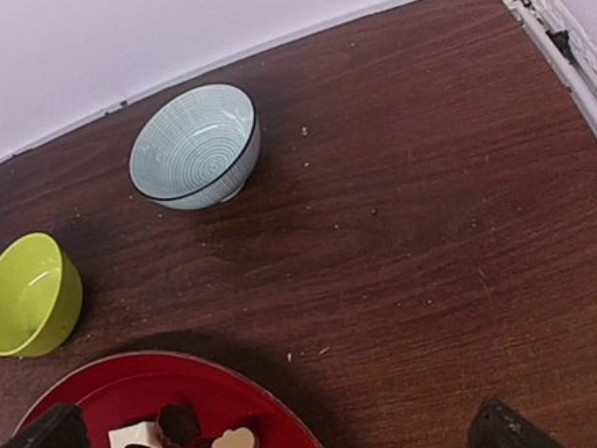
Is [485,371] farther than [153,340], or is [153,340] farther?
[153,340]

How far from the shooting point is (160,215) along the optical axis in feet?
1.278

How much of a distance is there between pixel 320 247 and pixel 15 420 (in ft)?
1.019

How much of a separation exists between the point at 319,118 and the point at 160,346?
225mm

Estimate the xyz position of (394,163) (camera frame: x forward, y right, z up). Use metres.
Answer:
(0.336, 0.071, 0.044)

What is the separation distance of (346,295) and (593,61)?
1.044 feet

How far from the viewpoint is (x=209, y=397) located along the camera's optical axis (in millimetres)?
288

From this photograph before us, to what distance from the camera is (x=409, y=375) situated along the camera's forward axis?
0.260 metres

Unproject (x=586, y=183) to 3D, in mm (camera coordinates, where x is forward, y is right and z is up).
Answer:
(273, 198, 24)

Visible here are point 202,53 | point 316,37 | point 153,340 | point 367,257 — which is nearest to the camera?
point 367,257

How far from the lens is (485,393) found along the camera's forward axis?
23.9cm

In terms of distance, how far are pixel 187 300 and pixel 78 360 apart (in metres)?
0.115

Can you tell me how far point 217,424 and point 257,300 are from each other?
0.296ft

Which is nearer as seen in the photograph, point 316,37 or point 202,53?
point 316,37

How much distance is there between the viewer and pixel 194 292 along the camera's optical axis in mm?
340

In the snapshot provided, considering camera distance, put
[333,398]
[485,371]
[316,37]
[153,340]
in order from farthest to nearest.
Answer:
1. [316,37]
2. [153,340]
3. [333,398]
4. [485,371]

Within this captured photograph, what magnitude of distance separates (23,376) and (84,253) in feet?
0.436

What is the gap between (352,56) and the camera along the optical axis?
0.409 metres

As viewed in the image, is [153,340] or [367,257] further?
[153,340]

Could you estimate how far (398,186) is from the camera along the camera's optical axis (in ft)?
1.068

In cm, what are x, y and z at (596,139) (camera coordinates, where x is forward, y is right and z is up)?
(28.5, 21.9, 5.7)

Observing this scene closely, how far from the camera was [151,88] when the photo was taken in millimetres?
514

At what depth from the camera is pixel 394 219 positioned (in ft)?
1.031
